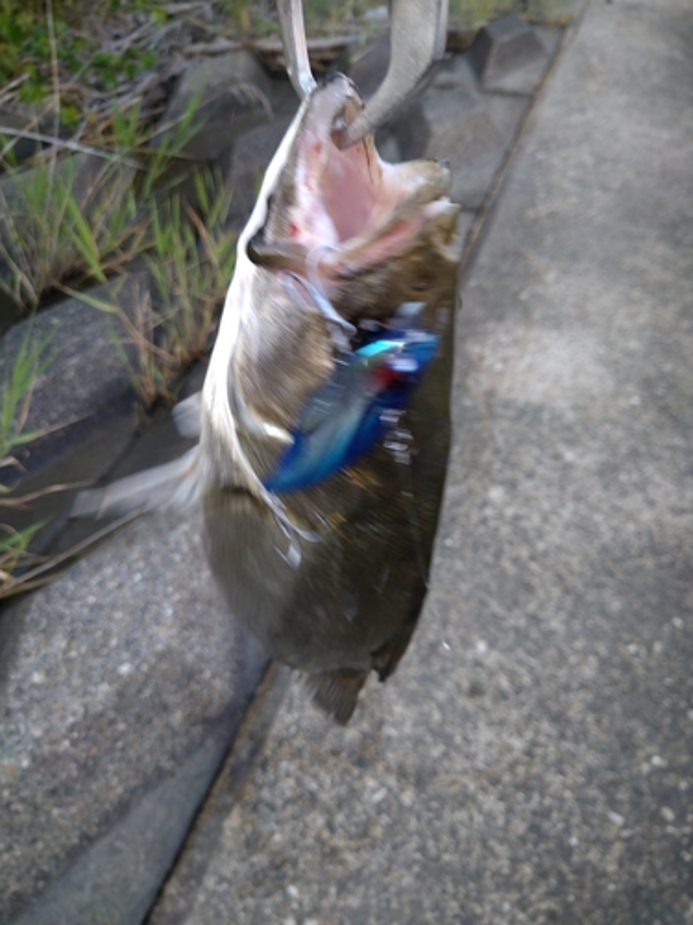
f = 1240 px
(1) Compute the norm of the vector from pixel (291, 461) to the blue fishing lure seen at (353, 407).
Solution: approximately 3.9 centimetres
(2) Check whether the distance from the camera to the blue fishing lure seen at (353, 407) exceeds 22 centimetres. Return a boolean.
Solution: true
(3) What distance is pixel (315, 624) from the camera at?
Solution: approximately 62.8 centimetres
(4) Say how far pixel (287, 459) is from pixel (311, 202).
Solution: approximately 10.3 centimetres
